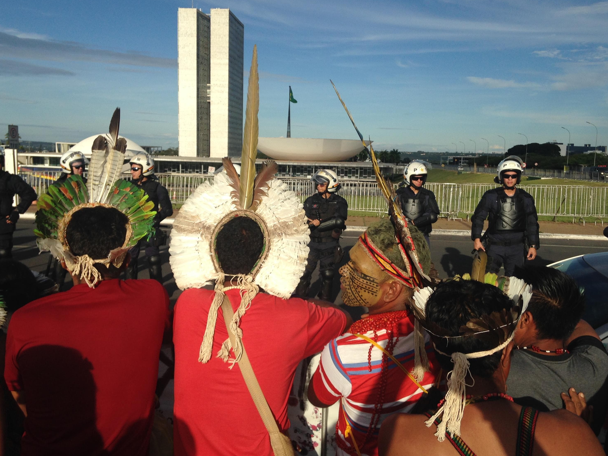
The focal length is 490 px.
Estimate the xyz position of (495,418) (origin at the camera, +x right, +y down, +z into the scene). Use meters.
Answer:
(0.57, 0.57, 1.46)

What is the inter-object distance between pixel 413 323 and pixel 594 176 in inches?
1722

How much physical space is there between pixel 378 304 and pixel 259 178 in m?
0.79

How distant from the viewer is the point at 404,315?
2.03 meters

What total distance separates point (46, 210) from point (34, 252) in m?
9.41

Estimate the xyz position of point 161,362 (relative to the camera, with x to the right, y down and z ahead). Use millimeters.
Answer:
(-694, 655, 2371)

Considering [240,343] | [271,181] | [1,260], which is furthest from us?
[1,260]

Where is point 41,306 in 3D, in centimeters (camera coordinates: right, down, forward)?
(-99, 30, 184)

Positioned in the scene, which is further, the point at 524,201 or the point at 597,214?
the point at 597,214

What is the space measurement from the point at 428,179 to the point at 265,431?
153ft

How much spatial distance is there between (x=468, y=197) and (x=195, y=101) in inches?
2048

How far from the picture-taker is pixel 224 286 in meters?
1.87

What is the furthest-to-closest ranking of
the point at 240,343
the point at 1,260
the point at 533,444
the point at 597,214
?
the point at 597,214
the point at 1,260
the point at 240,343
the point at 533,444

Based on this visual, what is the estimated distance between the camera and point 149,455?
2151mm

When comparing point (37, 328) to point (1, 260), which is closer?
point (37, 328)

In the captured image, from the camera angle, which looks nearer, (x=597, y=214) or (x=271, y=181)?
(x=271, y=181)

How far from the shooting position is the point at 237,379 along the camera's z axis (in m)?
1.82

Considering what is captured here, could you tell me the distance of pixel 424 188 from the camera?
8.55 m

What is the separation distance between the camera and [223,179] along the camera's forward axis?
2.05 metres

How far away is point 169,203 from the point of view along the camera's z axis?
8176mm

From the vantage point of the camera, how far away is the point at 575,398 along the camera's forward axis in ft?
6.39

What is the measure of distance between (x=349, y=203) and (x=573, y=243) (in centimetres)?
798

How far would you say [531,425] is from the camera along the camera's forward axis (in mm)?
1426
